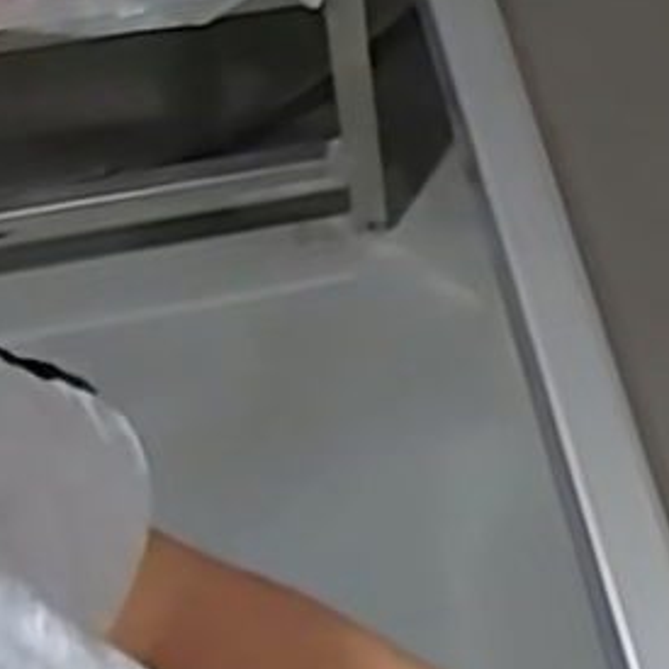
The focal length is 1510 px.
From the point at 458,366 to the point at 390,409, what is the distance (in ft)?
0.295

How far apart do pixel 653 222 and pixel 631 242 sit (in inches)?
0.73

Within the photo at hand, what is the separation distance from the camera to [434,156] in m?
1.732

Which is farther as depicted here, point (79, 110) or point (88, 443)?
point (79, 110)

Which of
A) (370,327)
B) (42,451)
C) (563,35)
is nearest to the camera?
(42,451)

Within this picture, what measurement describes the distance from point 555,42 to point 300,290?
929mm

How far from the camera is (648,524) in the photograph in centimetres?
97.9

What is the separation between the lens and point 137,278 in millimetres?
1757

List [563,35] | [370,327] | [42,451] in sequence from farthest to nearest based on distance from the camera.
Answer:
[370,327]
[563,35]
[42,451]

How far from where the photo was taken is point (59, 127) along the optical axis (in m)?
1.845

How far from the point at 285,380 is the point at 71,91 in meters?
0.450

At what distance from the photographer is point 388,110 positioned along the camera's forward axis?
5.792 feet

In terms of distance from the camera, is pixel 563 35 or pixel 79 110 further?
pixel 79 110

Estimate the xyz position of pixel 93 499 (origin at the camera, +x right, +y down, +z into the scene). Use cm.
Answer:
(-5.7, 3.9, 36.9)

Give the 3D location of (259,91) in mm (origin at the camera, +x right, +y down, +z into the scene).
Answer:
(-91, -292, 1807)

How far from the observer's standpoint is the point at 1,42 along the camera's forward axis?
4.603ft

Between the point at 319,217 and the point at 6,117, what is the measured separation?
1.321 feet

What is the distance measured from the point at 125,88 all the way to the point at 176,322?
306mm

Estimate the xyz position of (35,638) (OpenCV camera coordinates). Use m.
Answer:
(-0.053, 0.054, 0.279)

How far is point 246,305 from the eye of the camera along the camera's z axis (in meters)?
1.742

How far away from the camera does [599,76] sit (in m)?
0.851

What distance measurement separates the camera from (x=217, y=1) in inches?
53.98
